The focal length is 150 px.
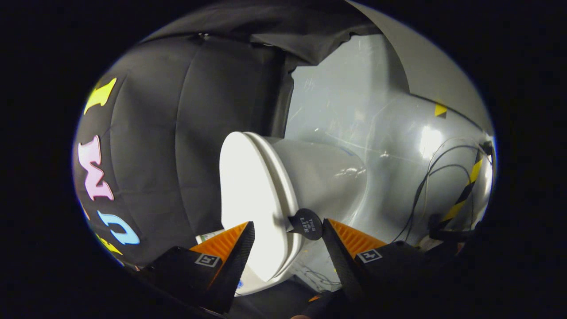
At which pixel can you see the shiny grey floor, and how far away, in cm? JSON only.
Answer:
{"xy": [398, 146], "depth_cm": 36.9}

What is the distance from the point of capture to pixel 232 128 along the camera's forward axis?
2.216ft

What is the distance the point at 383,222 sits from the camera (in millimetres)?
430

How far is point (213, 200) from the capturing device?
73.5 centimetres

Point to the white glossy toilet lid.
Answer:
(248, 195)

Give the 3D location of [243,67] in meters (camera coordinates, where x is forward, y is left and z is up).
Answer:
(0.558, 0.226, 0.582)

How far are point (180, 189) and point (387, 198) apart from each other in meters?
0.916

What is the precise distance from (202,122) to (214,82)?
22.7 centimetres

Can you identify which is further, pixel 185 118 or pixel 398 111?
pixel 185 118

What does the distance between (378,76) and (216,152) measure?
0.817m

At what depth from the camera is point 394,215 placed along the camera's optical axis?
393 mm

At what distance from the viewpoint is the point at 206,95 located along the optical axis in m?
0.516

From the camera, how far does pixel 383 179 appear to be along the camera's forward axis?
431mm

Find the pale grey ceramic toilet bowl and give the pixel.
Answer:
[328,173]

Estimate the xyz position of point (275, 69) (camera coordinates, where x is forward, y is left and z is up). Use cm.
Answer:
(67.9, 7.3, 64.8)

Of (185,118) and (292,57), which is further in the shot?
(292,57)

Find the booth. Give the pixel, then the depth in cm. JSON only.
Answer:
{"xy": [177, 133], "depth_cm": 49.6}

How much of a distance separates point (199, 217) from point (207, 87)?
2.667 ft

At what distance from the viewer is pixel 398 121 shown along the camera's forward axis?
1.157 ft

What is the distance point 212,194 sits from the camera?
723 mm

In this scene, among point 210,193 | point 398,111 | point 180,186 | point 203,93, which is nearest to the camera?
point 398,111
